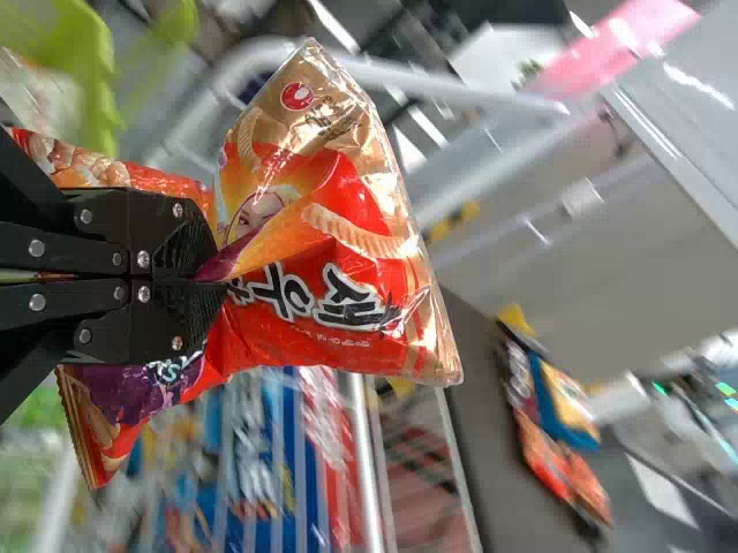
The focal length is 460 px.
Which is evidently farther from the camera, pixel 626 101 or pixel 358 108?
pixel 626 101

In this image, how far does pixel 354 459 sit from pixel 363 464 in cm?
1.0

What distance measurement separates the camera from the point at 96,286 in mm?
115

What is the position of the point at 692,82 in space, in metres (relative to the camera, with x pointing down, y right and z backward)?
(-0.154, 0.254, -0.359)

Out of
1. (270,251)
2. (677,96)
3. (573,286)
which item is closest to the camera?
(270,251)

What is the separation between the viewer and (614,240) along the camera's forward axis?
1.479 metres

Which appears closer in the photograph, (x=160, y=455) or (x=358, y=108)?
(x=358, y=108)

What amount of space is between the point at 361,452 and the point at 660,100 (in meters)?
0.401

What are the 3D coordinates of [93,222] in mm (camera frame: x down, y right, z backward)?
(-13, -72, -116)

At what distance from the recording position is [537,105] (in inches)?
16.56

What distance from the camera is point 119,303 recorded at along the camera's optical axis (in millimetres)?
122

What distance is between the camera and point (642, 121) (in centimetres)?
37.3

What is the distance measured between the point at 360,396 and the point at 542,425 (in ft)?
3.132

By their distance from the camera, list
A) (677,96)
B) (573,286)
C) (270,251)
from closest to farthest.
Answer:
(270,251)
(677,96)
(573,286)

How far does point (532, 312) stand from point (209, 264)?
157.5cm

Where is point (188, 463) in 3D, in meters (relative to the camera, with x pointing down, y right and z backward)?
(0.170, -0.165, -0.402)

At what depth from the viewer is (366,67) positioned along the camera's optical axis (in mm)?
381

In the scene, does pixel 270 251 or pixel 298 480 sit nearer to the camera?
pixel 270 251

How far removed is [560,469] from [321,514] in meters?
0.990

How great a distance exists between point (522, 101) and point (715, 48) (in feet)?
0.485

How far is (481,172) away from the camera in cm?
47.5

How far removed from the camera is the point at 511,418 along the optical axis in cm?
119.1

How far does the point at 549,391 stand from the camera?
1.276 metres
